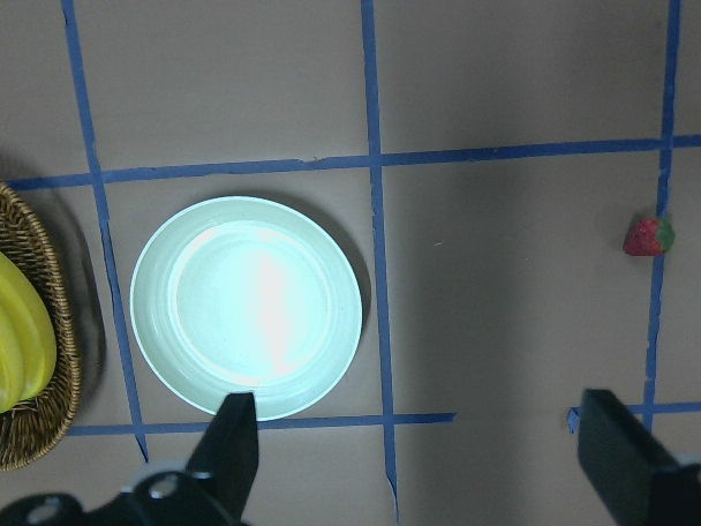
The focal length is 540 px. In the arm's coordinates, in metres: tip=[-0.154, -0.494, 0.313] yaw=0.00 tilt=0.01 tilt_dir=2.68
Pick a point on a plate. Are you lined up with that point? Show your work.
Plate: at (247, 300)
Where the gripper would land: (402, 247)
Offset right in the image ≈ -0.136 m
Offset up in the image ≈ -0.044 m
Image right, in the arm's axes = (cos(yaw), sin(yaw)) = (cos(0.00), sin(0.00)) = (1.000, 0.000)
Image up, in the arm's axes = (-sin(yaw), cos(yaw)) = (0.000, 1.000)
Move = offset right · image right + offset up · image up = -0.136 · (1.000, 0.000) + (-0.044) · (0.000, 1.000) = (-0.136, -0.044) m
Goal = tip + move = (-0.154, -0.494) + (-0.136, -0.044) = (-0.290, -0.538) m
Length of the move = √((-0.136)² + (-0.044)²) = 0.143 m
Lined up (within 0.02 m)? 0.143 ≥ 0.02, so no
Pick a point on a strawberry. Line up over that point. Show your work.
Strawberry: at (649, 237)
Where the gripper would land: (402, 247)
Offset right in the image ≈ 0.194 m
Offset up in the image ≈ 0.011 m
Image right, in the arm's axes = (cos(yaw), sin(yaw)) = (cos(0.00), sin(0.00)) = (1.000, 0.000)
Image up, in the arm's axes = (-sin(yaw), cos(yaw)) = (0.000, 1.000)
Move = offset right · image right + offset up · image up = 0.194 · (1.000, 0.000) + 0.011 · (0.000, 1.000) = (0.194, 0.011) m
Goal = tip + move = (-0.154, -0.494) + (0.194, 0.011) = (0.040, -0.483) m
Length of the move = √(0.194² + 0.011²) = 0.194 m
Lined up before the move (within 0.02 m)? 0.194 ≥ 0.02, so no
